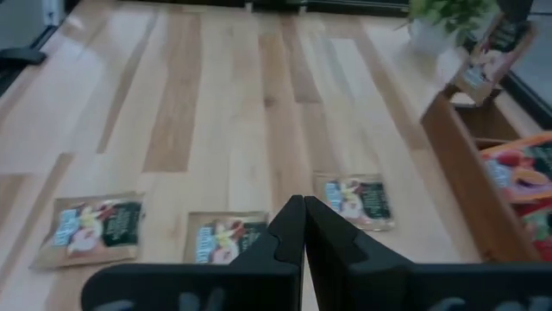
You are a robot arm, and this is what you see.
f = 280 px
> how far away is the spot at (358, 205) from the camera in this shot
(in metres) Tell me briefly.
Roughly 0.284 m.
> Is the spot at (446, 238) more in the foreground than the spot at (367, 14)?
yep
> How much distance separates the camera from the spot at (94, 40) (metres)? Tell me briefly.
About 0.431 m.
